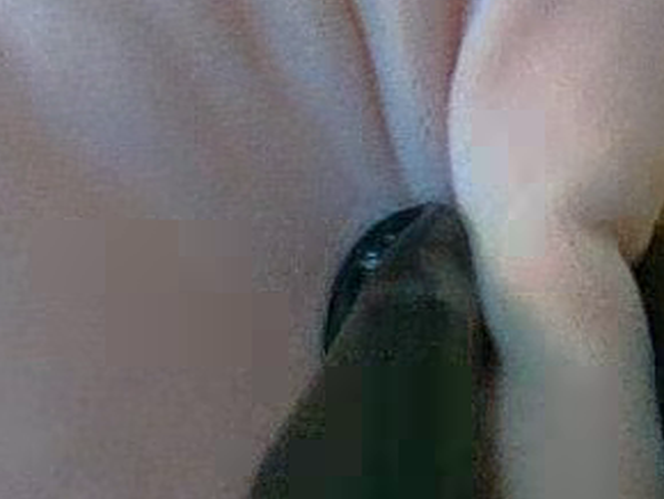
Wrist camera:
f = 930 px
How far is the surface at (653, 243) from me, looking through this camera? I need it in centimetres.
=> 8.0
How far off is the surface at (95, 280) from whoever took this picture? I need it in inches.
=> 3.8
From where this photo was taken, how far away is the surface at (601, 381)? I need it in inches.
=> 2.8
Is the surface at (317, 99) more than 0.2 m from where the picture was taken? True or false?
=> False.
